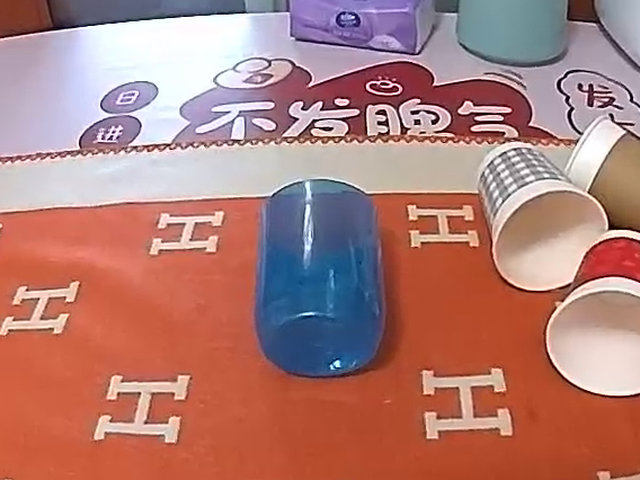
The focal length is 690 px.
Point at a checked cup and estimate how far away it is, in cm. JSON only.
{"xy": [536, 218], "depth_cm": 40.4}
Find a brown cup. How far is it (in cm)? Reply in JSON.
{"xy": [632, 178], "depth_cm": 43.5}
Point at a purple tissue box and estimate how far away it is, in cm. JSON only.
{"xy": [364, 3], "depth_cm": 65.5}
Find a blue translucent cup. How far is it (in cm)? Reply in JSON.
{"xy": [319, 280], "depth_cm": 36.2}
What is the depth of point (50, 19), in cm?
77.9
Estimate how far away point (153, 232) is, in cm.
47.9
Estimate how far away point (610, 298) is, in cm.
34.1
